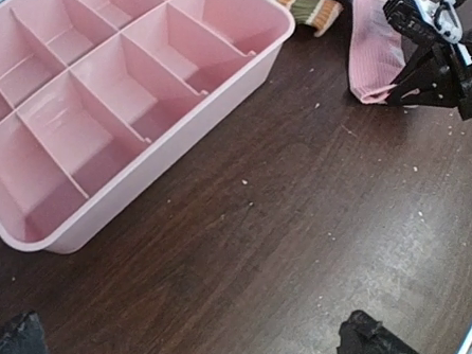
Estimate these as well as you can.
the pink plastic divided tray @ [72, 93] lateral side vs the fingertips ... left
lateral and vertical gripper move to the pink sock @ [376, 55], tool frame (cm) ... right 22.5, then up 3.4
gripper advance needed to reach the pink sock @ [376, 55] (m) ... 0.340
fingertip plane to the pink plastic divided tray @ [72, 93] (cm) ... 25.2
